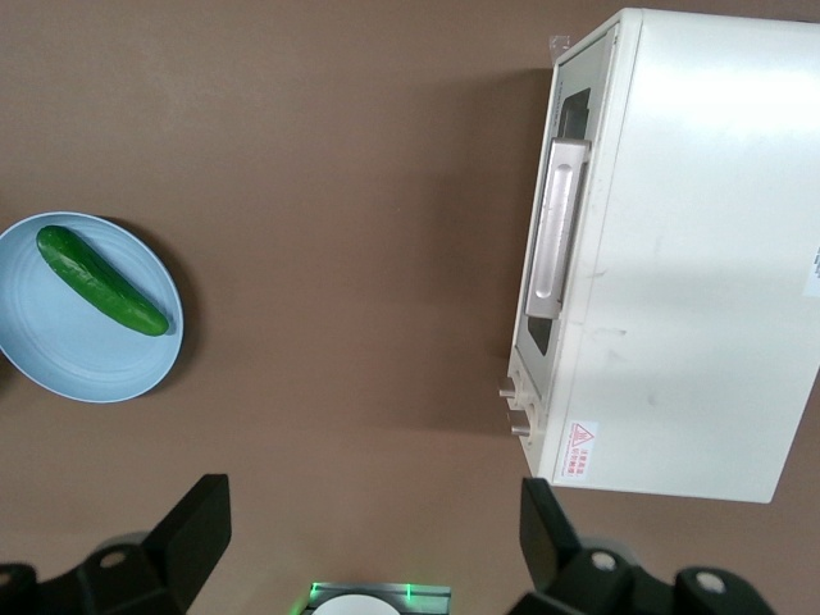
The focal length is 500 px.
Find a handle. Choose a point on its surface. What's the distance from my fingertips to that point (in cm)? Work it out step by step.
Where the fingertips would meet: pixel (384, 477), depth: about 15.5 cm
Handle: pixel (554, 245), depth: about 36.6 cm
Ahead = object depth - fingertip depth = 36.6 - 15.5 = 21.1 cm
Right of the fingertips: about 11.2 cm
Down from the fingertips: about -10.0 cm
Total distance = sqrt(ahead^2 + right^2 + down^2) = sqrt(21.1^2 + 11.2^2 + (-10.0)^2) = 25.9 cm
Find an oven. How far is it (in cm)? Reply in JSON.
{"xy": [692, 256], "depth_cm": 34.9}
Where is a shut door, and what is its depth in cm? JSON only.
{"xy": [573, 115], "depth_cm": 40.6}
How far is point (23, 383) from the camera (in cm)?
60.3
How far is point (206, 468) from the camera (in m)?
0.64
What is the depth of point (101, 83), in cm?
50.6
